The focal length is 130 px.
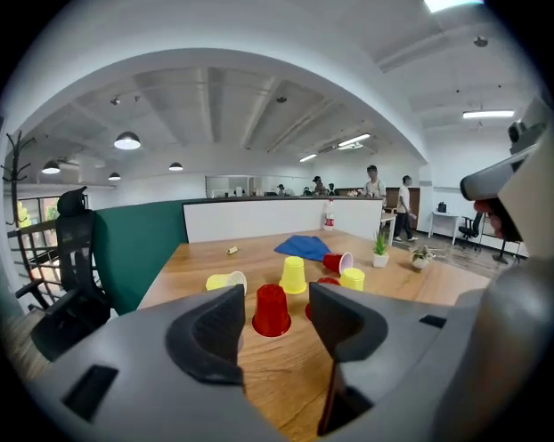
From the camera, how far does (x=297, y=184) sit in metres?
5.635

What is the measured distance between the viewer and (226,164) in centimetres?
499.5

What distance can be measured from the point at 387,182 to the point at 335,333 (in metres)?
5.200

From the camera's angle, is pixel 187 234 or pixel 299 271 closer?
pixel 299 271

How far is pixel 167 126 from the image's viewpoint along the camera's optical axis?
2.783m

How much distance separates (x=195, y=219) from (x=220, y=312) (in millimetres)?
686

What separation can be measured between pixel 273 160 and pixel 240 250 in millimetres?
5699

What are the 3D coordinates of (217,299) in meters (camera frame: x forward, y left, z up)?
(0.067, 0.034, -0.045)

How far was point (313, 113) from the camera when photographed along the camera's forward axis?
2.906 meters

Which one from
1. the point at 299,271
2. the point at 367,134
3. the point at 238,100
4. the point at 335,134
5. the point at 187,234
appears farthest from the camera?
the point at 335,134

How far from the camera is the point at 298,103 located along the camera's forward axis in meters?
2.680

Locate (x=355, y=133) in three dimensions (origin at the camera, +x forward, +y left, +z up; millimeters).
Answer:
(3383, -2441, 2709)

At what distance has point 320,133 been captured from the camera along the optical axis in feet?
13.080

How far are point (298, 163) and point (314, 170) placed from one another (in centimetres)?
77.3

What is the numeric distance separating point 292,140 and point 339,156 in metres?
2.007

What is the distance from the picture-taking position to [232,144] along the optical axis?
4.903 meters

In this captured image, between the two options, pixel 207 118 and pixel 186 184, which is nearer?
pixel 207 118

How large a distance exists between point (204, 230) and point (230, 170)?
16.888ft

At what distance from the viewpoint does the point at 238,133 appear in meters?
4.270

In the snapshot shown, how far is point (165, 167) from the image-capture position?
4042 millimetres

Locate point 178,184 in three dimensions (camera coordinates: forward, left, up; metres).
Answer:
(4.388, 3.768, 1.401)

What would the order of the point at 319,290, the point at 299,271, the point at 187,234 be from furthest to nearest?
the point at 187,234, the point at 299,271, the point at 319,290

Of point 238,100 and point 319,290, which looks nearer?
point 319,290
